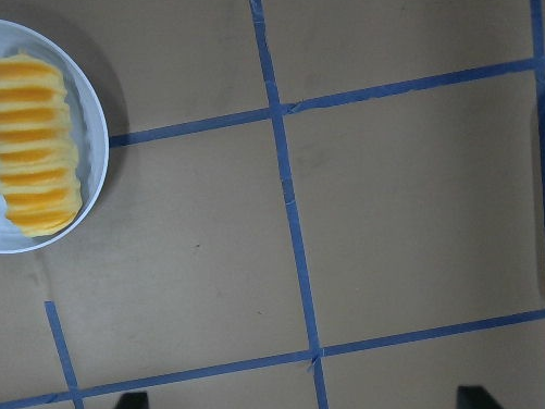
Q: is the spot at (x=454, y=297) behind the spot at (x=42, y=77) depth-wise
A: yes
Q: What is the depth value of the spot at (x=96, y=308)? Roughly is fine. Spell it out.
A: forty-nine centimetres
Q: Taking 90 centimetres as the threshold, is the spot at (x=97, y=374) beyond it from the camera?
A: no
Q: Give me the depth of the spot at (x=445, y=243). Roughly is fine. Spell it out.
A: forty-eight centimetres
